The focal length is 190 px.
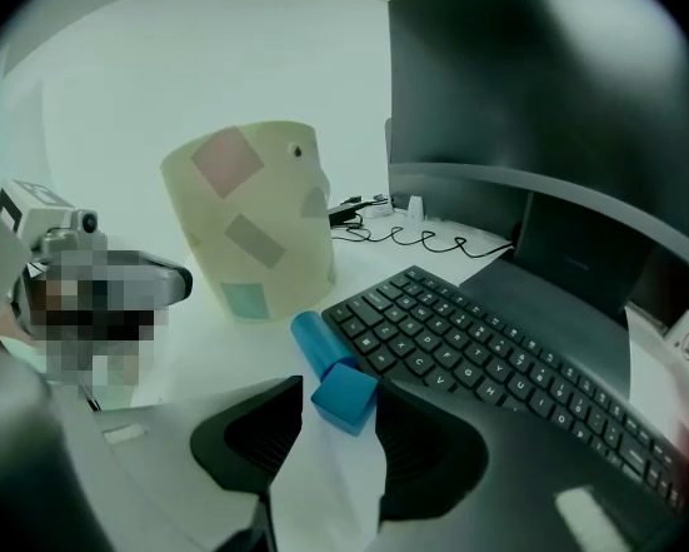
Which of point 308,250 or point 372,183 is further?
point 372,183

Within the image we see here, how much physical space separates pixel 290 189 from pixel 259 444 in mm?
173

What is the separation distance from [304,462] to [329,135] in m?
0.740

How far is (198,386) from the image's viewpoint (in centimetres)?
12.9

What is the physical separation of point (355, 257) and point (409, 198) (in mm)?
259

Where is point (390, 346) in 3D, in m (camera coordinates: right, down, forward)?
(0.035, 0.052, 0.133)

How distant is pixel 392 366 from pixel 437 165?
232mm

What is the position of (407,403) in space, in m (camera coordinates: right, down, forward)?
(0.025, 0.051, 0.064)

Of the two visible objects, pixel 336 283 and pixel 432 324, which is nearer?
pixel 432 324

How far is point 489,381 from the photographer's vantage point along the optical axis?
9.4 cm

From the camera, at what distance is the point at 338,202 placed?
2.172 ft

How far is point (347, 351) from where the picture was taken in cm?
12.5

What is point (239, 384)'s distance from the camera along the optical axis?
13.2 cm

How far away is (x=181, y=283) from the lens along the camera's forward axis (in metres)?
0.108

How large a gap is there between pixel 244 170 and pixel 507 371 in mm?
238

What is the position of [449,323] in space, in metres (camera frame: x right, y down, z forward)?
(0.087, 0.038, 0.140)

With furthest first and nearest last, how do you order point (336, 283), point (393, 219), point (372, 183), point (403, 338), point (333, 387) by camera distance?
1. point (372, 183)
2. point (393, 219)
3. point (336, 283)
4. point (403, 338)
5. point (333, 387)

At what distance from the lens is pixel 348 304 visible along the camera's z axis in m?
0.181

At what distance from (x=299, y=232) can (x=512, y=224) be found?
345 mm

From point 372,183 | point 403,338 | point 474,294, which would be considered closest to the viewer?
point 403,338

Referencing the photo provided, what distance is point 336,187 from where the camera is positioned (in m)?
0.637

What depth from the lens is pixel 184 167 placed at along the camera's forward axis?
11.1 cm

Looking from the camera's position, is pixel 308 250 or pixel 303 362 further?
pixel 308 250
